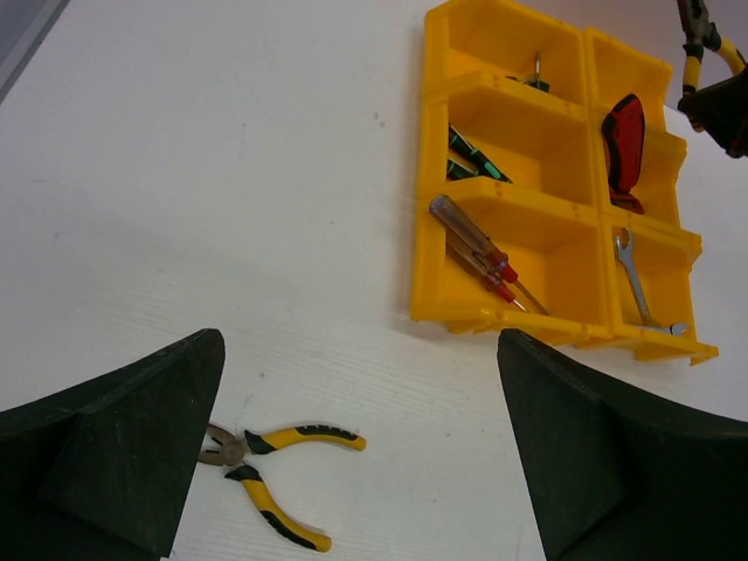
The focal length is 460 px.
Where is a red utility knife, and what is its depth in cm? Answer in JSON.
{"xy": [624, 122], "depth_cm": 44.3}
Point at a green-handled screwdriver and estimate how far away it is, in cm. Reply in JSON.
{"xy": [458, 143], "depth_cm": 48.2}
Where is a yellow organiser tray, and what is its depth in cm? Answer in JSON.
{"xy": [554, 219], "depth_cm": 43.1}
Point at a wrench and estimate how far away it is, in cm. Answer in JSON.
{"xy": [624, 242], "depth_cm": 44.1}
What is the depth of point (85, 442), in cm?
8.0
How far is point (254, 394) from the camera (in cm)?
36.6
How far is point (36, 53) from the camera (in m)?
0.383
